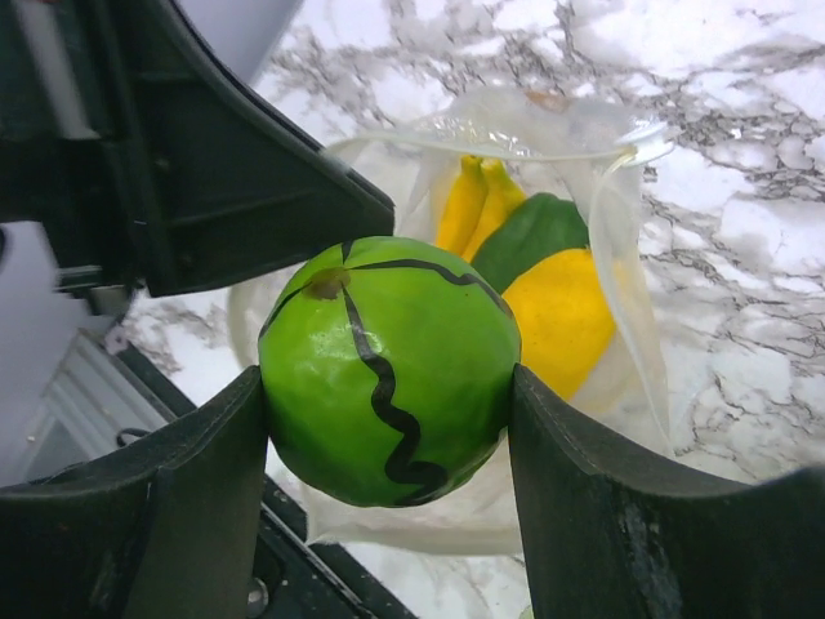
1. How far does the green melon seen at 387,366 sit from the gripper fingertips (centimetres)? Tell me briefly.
About 3.6 cm straight-line.
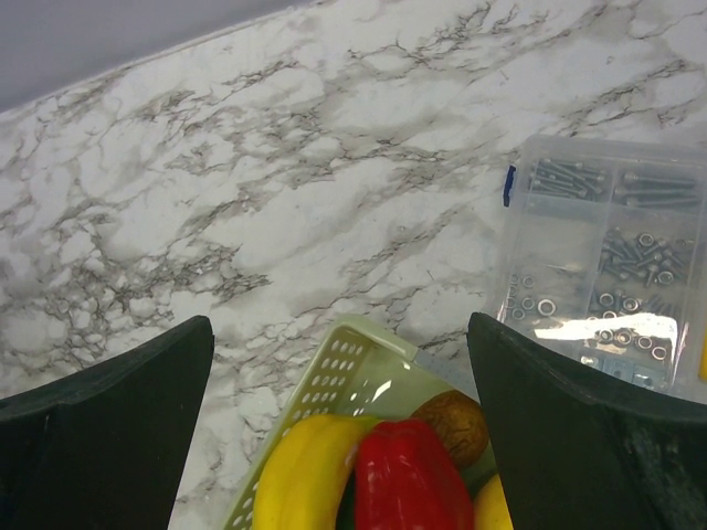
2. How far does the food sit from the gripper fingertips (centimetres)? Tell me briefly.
About 15.3 cm straight-line.
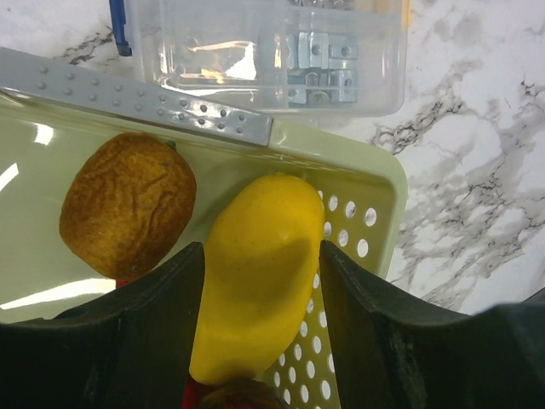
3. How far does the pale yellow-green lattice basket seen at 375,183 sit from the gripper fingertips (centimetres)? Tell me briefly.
About 5.8 cm straight-line.
